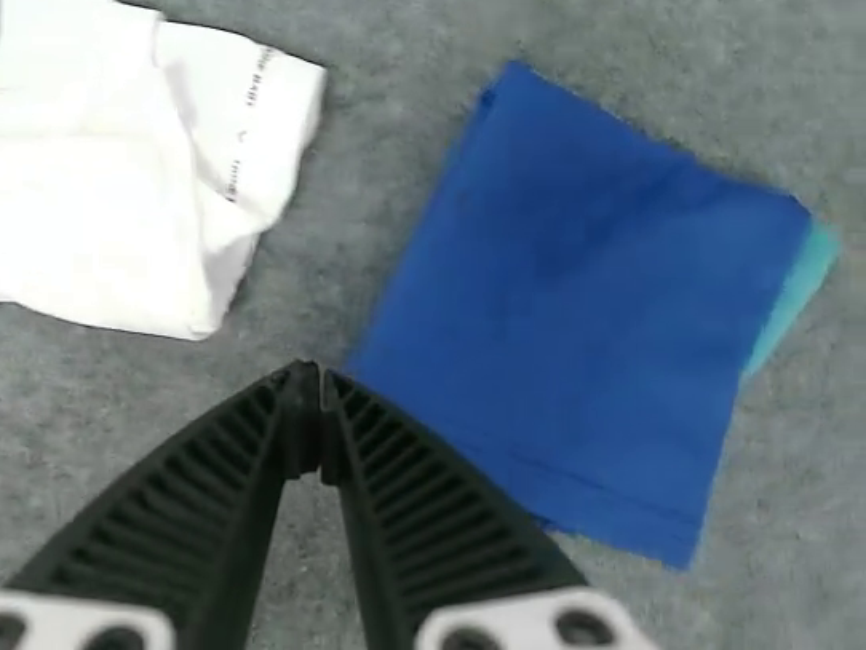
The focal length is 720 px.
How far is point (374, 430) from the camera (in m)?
0.11
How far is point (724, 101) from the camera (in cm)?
34.3
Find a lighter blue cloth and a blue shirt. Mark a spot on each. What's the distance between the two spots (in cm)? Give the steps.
Lighter blue cloth: at (802, 281), depth ≈ 30.6 cm
Blue shirt: at (585, 345), depth ≈ 28.0 cm
Gap in the image plane ≈ 10.2 cm
Depth gap = 30.6 − 28.0 = 2.6 cm
Total distance = √(gap in the image plane² + depth gap²) = √(10.2² + 2.6²) = 10.5 cm
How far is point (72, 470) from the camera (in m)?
0.28
